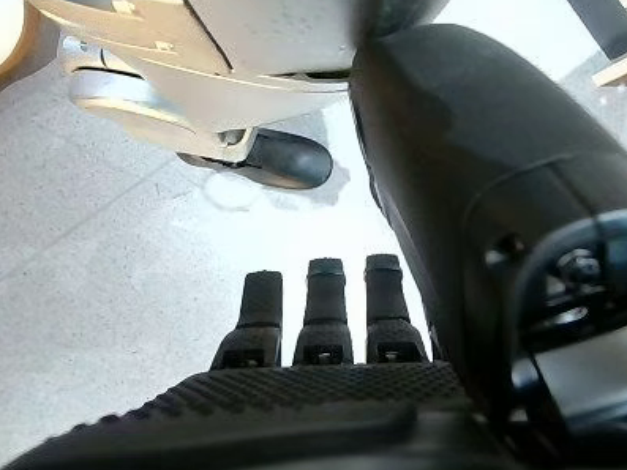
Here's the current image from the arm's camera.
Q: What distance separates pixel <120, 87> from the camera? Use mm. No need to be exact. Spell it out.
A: two hundred fifty-eight millimetres
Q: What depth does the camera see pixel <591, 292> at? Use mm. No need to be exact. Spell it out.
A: fifty millimetres
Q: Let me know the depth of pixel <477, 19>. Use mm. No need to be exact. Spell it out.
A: eight hundred forty-two millimetres
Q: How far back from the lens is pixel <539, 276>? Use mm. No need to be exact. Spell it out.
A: forty-seven millimetres
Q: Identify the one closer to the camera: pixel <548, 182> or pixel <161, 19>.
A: pixel <548, 182>
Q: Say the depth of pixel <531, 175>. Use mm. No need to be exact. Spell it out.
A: forty-nine millimetres
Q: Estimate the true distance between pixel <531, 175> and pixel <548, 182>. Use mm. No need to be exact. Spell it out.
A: two millimetres
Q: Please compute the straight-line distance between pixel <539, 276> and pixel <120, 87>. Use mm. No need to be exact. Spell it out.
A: two hundred fifty-eight millimetres
